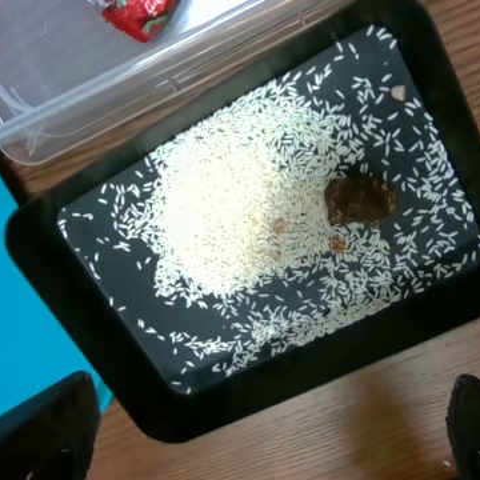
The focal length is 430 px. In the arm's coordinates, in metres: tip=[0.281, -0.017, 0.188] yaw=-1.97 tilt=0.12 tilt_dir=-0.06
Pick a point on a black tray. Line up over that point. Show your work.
Black tray: at (175, 415)
Spot straight below the gripper: (285, 200)
Offset right in the picture ≈ -0.078 m
Offset up in the picture ≈ -0.160 m
Picture right, in the arm's axes = (cos(yaw), sin(yaw)) = (cos(-1.97), sin(-1.97)) = (-0.389, -0.921)
Picture up, in the arm's axes = (-sin(yaw), cos(yaw)) = (0.921, -0.389)
Move = offset right × picture right + offset up × picture up = -0.078 × (-0.389, -0.921) + (-0.160) × (0.921, -0.389) = (-0.117, 0.134) m
Goal = tip + move = (0.281, -0.017) + (-0.117, 0.134) = (0.164, 0.117) m
Length of the move = √((-0.117)² + 0.134²) = 0.178 m
Already lined up (within 0.02 m)? 0.178 ≥ 0.02, so no
